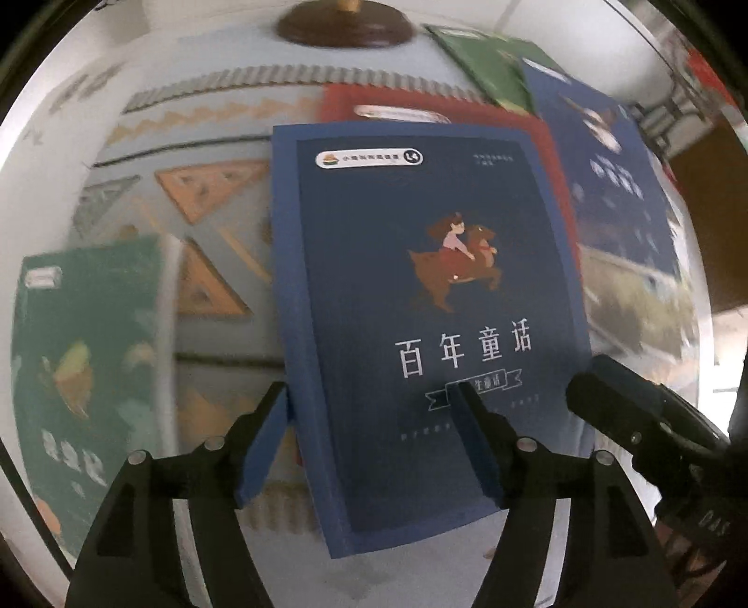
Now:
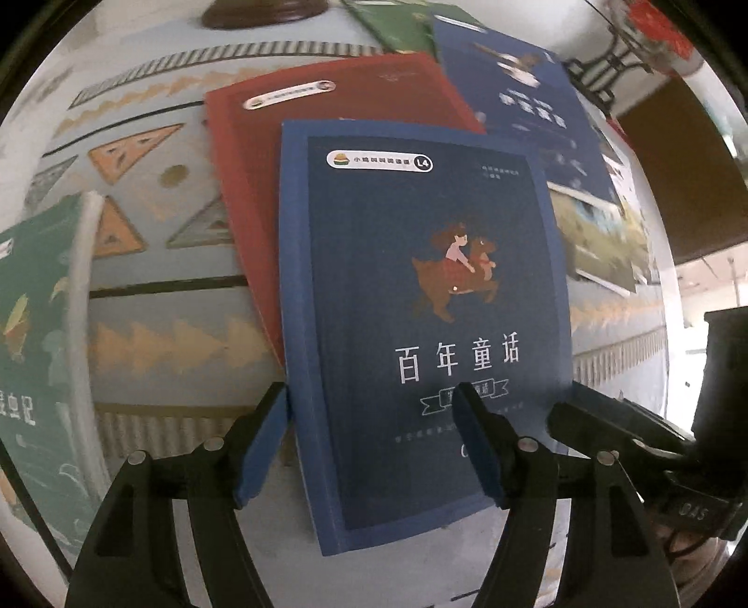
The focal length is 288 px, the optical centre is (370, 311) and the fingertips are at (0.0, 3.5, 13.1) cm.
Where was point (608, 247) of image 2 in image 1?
[664, 316]
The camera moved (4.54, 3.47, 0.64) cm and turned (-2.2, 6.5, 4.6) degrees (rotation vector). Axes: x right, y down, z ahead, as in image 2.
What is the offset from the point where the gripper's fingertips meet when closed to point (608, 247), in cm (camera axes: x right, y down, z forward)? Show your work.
Match in image 1: (664, 316)
Lens distortion: too large to triangulate
Depth by eye ≈ 19.2 cm
Right of the camera ≈ 21.9 cm
Down from the camera ≈ -5.9 cm
From the fingertips = (right, down, depth) − fingertips = (21.9, -5.9, 19.2) − (0.0, 3.5, 13.1) = (21.9, -9.4, 6.1) cm
Between the fingers? no
